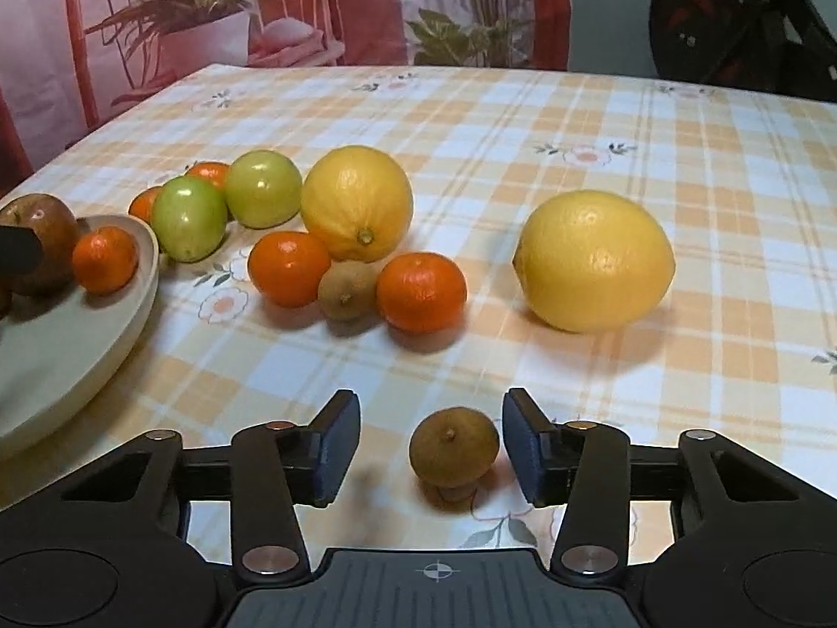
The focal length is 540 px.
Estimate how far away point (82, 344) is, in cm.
23.9
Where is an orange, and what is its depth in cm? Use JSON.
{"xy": [288, 265], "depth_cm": 23.7}
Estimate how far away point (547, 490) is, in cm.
9.7
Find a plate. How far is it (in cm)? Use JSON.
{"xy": [54, 351], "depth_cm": 23.8}
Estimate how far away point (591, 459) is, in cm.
8.5
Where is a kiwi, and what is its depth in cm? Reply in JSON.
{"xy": [454, 446], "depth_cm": 13.9}
